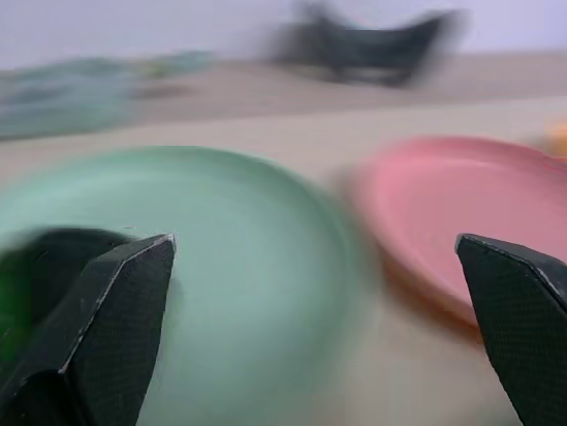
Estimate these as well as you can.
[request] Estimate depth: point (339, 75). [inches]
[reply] 19.1 in
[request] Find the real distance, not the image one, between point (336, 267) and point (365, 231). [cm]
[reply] 3.8 cm
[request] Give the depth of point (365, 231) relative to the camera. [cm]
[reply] 22.9 cm
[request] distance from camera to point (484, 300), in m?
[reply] 0.090 m
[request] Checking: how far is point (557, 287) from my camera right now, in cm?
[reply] 6.8 cm
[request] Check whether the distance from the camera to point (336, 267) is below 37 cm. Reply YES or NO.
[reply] YES
